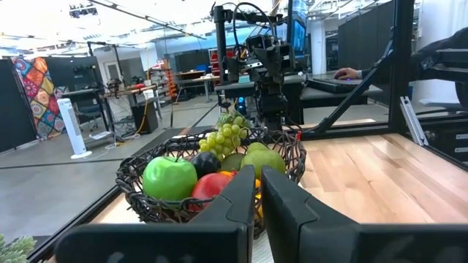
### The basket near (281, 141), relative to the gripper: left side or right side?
That's right.

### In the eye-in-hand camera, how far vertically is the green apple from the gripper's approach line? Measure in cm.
Go 9.0 cm down.

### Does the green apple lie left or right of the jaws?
Left for the green apple.

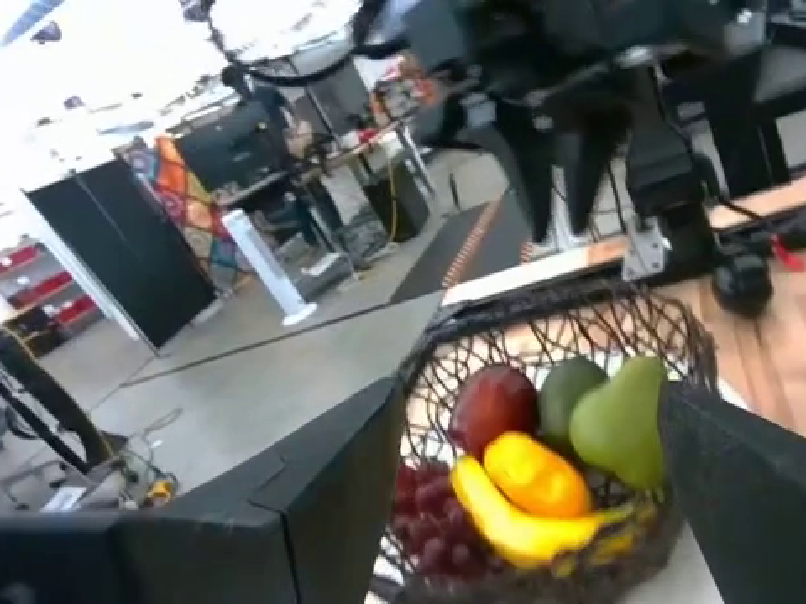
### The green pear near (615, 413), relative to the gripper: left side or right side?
That's right.

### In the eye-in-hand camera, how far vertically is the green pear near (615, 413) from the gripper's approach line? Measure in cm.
Go 13.5 cm down.

